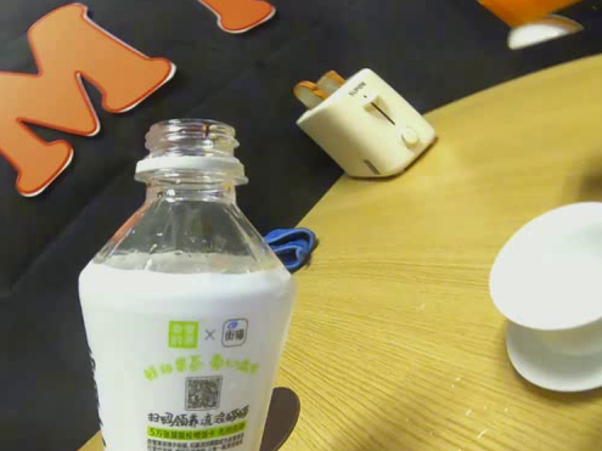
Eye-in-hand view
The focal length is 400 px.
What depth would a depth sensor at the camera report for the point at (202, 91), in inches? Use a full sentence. By my estimate, the point at (202, 91) is 26.1 in from the camera.
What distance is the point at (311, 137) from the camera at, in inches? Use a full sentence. The point at (311, 137) appears at a camera distance of 28.6 in.
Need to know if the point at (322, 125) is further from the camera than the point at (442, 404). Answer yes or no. Yes.
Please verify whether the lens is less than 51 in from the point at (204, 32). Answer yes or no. Yes.
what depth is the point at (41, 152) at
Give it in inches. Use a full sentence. In this image, the depth of the point at (41, 152) is roughly 20.8 in.
